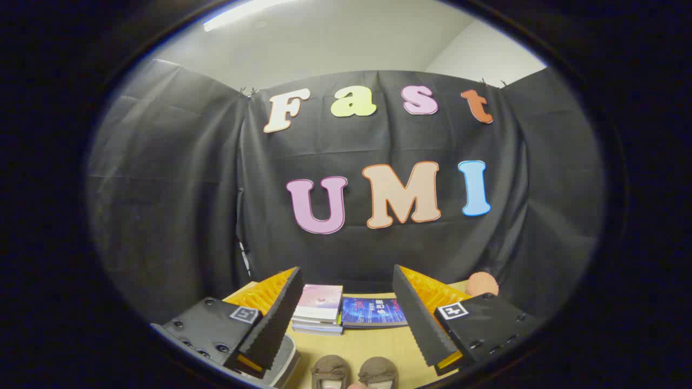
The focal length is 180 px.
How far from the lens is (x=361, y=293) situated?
82.7 cm

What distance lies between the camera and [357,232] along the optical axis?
824 mm

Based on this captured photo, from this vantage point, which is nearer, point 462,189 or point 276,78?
point 462,189

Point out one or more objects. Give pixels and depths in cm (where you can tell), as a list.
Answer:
- blue book (374, 312): 47.7 cm
- wooden table (373, 346)

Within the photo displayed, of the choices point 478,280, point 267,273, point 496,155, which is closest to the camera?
point 478,280

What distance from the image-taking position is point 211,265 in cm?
63.2

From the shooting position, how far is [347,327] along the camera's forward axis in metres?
0.414

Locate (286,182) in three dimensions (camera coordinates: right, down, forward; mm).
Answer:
(-334, -116, 881)

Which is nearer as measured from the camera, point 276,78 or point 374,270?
point 374,270

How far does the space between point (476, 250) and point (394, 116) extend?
900 millimetres

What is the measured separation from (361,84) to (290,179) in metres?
0.760

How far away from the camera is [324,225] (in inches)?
33.56

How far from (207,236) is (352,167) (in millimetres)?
836

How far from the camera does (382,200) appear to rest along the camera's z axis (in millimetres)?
801

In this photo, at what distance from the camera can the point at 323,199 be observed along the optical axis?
85.1cm

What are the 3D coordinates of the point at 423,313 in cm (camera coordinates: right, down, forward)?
(3.9, 6.8, 7.0)

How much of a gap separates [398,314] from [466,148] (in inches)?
35.39

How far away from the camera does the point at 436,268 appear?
0.759 metres
